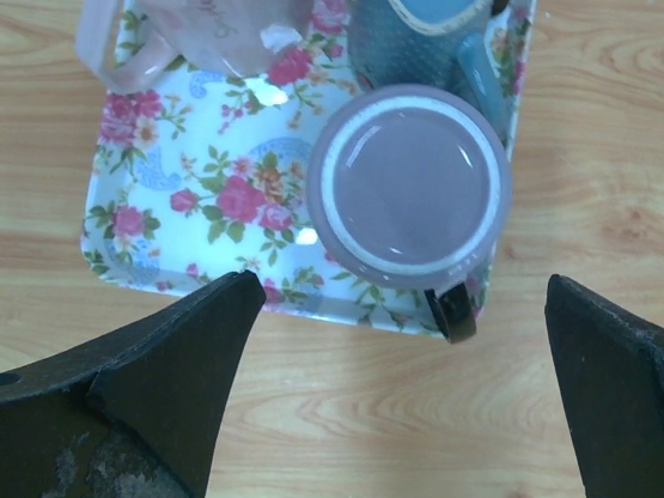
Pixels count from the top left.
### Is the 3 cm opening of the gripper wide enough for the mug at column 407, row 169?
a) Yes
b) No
b

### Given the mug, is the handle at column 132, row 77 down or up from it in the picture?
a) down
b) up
b

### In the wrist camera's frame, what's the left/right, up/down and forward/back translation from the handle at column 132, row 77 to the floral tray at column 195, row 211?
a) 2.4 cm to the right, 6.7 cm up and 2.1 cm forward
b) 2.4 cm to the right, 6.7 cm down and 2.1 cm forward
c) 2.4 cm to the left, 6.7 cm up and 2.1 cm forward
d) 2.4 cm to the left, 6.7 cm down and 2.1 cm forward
b

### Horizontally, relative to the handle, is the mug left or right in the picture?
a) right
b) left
a

